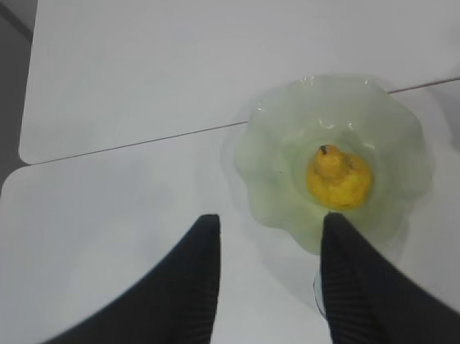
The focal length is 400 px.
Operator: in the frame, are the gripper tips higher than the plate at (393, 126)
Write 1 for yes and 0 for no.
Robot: 0
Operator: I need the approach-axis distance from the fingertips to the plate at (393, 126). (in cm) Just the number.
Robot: 35.6
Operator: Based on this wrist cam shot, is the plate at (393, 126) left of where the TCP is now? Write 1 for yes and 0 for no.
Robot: 0
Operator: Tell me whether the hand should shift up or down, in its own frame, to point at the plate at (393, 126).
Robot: down
